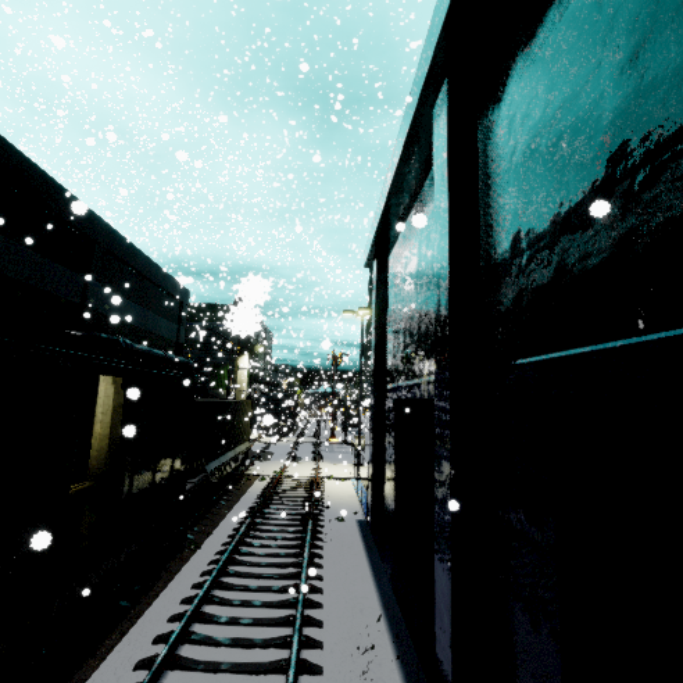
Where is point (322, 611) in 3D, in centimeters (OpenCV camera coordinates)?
(-41, 562, 962)

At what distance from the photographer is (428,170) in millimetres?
10593

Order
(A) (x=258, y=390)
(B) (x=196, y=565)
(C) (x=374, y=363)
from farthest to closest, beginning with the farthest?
(A) (x=258, y=390) > (C) (x=374, y=363) > (B) (x=196, y=565)

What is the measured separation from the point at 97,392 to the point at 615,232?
14087mm

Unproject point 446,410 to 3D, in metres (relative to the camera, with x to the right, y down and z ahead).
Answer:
(1.60, 1.03, 6.92)

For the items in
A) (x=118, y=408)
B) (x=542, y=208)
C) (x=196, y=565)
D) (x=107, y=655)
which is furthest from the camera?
(x=118, y=408)

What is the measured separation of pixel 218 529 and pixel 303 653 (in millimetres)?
8168

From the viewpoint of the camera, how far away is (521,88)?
566 centimetres

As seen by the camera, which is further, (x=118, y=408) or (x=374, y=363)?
(x=374, y=363)

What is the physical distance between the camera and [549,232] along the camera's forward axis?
4.88 metres

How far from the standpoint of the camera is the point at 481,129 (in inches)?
281

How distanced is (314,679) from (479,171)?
854 cm

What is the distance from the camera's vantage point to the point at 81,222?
50.5ft

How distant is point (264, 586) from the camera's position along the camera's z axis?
10584mm

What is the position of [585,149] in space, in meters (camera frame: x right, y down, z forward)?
(2.33, -1.85, 4.22)

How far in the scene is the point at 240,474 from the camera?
24835 millimetres

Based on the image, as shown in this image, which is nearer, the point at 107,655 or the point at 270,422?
the point at 270,422

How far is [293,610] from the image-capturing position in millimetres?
9623

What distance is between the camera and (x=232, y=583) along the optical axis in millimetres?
10585

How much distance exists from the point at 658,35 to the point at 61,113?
9596mm

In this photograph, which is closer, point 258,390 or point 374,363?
point 374,363

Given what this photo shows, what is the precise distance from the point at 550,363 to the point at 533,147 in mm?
2598

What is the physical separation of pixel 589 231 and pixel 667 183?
942 mm
